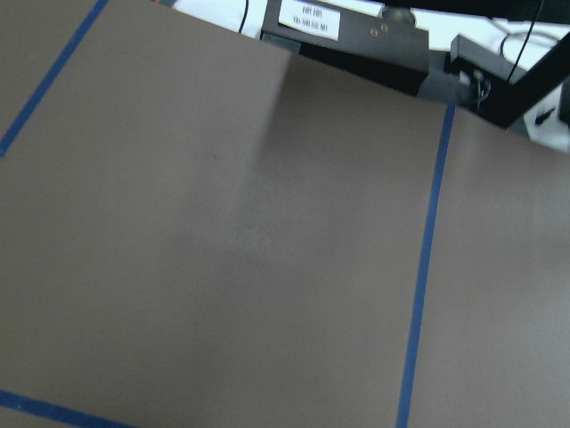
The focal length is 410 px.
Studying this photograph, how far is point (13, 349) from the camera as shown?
0.308 metres

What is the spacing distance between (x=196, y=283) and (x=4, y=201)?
175mm

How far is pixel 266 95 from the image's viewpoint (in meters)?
0.444

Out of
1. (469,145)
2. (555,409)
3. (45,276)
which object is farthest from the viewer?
(469,145)

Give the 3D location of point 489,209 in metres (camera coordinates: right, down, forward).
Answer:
(0.223, -0.004, 0.451)

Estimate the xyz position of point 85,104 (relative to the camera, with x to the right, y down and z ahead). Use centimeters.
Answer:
(-19.2, -10.3, 39.4)

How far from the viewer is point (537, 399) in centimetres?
38.1

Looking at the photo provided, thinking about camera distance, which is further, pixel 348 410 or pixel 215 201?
pixel 215 201

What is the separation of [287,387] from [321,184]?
193 mm

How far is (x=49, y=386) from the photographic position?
0.998ft

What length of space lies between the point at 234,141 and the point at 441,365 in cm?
28.8

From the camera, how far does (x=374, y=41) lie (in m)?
0.559

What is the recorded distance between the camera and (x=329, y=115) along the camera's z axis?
0.452 metres

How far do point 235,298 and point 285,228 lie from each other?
8.1 centimetres

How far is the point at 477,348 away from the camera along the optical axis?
38.8cm

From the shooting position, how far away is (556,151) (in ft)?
1.661

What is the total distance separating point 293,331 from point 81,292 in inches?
7.00

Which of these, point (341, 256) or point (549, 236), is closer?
point (341, 256)

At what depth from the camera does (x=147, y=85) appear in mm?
417

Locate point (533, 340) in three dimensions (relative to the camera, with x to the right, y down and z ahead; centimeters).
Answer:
(24.3, 12.5, 40.3)

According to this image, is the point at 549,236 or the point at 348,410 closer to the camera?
the point at 348,410

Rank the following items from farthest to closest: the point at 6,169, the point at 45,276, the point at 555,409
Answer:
the point at 555,409 → the point at 6,169 → the point at 45,276

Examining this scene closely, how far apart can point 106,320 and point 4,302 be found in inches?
3.06
